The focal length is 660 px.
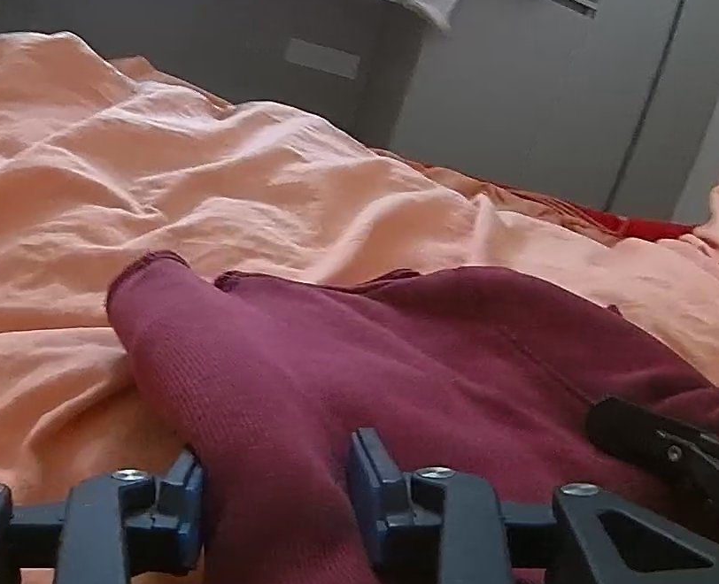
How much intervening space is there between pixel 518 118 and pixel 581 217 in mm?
580

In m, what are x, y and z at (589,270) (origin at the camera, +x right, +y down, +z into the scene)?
(0.210, -0.019, 0.582)

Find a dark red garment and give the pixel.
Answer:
(411, 333)

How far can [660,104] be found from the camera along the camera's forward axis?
189.1 centimetres

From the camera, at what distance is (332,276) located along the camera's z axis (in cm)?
41.7

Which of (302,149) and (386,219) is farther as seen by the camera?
(302,149)

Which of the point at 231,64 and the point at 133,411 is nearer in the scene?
the point at 133,411

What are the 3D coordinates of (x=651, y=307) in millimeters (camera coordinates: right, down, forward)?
(226, 12, 479)

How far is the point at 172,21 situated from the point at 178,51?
0.108 metres

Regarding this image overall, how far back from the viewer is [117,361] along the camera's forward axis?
0.865 feet

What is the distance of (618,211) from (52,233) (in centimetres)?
197.0

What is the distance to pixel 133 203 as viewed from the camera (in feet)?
1.415

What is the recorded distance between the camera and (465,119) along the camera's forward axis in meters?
1.824

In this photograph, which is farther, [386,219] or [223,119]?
[223,119]

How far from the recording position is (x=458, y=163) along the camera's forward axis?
1886 mm

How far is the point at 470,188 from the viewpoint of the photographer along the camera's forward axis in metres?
1.230

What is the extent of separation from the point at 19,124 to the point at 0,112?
28 mm

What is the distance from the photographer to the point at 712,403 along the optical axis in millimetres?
187
